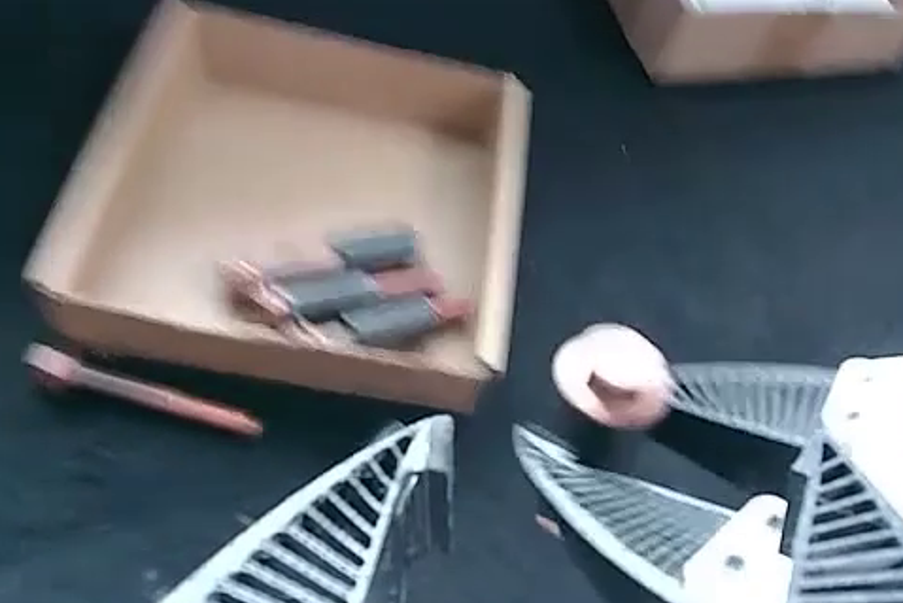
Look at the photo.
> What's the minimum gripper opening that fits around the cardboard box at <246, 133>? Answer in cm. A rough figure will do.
19
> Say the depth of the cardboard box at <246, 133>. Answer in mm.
386
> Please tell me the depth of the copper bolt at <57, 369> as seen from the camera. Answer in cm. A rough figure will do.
30
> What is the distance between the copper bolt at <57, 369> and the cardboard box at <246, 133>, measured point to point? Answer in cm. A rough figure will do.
14
